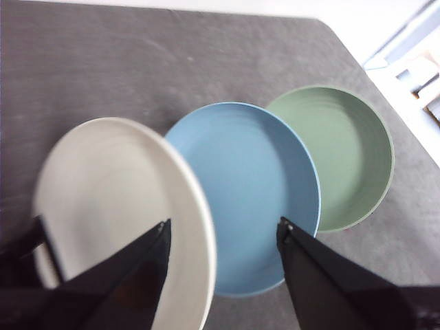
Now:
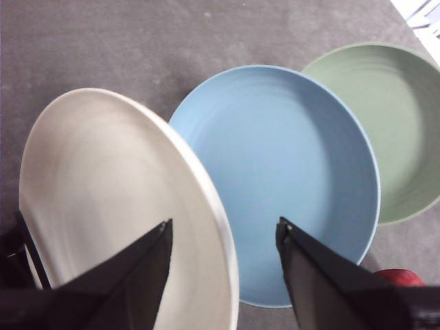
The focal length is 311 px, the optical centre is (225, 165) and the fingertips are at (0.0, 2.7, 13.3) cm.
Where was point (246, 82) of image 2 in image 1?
[223, 114]
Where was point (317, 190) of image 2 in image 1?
[278, 201]
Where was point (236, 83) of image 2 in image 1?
[215, 115]
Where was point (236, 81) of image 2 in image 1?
[215, 114]
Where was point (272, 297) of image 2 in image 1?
[244, 288]
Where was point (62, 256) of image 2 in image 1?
[68, 256]
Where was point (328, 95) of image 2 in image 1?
[285, 127]
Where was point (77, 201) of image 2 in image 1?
[86, 208]
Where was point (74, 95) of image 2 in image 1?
[93, 122]
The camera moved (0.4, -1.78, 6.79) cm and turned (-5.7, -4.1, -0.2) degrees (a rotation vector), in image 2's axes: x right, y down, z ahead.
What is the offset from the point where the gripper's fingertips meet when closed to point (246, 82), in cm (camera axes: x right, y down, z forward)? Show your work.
In image 1: (223, 114)
Lens distortion: small
Corrected for the turn = (223, 114) rotated by (5.7, 4.1, 0.2) degrees = (246, 81)
Parallax in y = 81 - 82 = -1 px, too small to triangulate
Estimated depth ~ 26.9 cm
Right of the camera = (x - centre x) * depth / focal length = (246 - 225) * 26.9 / 311 = 1.8 cm
Down from the camera = (y - centre y) * depth / focal length = (82 - 165) * 26.9 / 311 = -7.2 cm
Offset = (right, down, depth) - fingertips = (1.8, -7.2, 26.9) - (0.0, 2.7, 13.3) = (1.8, -9.9, 13.6) cm
Would the fingertips close on that exact spot? no
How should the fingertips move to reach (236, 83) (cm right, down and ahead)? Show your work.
In image 1: (215, 115)
Lens distortion: small
Corrected for the turn = (215, 115) rotated by (5.7, 4.1, 0.2) degrees = (238, 83)
Parallax in x = 238 - 236 = 2 px, too small to triangulate
Estimated depth ~ 27.4 cm
Right of the camera = (x - centre x) * depth / focal length = (236 - 225) * 27.4 / 311 = 1.0 cm
Down from the camera = (y - centre y) * depth / focal length = (83 - 165) * 27.4 / 311 = -7.2 cm
Offset = (right, down, depth) - fingertips = (1.0, -7.2, 27.4) - (0.0, 2.7, 13.3) = (1.0, -9.9, 14.1) cm
Would the fingertips close on that exact spot? no
